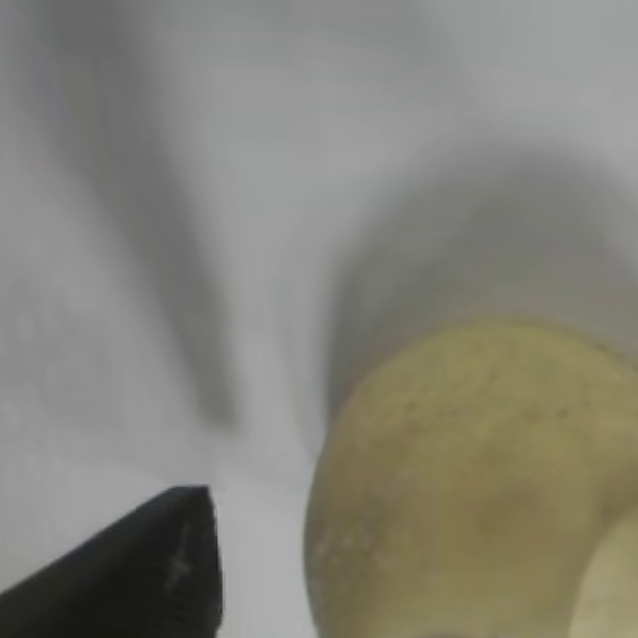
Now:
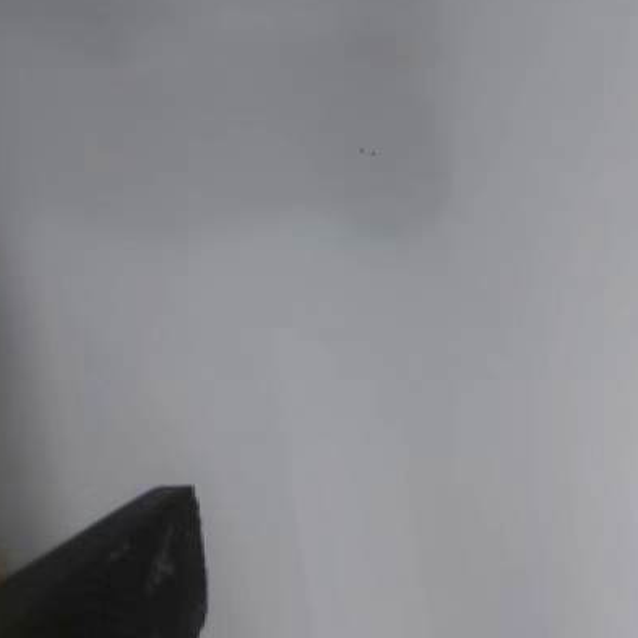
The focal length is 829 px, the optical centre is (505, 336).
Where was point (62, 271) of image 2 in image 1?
out of view
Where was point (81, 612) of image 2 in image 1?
on the gripper
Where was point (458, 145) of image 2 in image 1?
out of view
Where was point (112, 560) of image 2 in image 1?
on the gripper
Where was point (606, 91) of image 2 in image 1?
out of view
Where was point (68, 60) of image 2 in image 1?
out of view
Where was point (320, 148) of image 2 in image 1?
out of view
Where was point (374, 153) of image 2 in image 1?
out of view
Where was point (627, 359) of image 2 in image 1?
out of view
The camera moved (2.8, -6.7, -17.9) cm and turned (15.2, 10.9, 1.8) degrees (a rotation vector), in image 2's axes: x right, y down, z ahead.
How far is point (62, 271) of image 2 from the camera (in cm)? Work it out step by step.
Match in image 1: out of view, so can't triangulate
Estimated depth ~ 28.8 cm
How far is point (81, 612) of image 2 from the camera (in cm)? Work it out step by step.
Match in image 1: it moves with the camera, so can't triangulate
Estimated depth ~ 8.9 cm
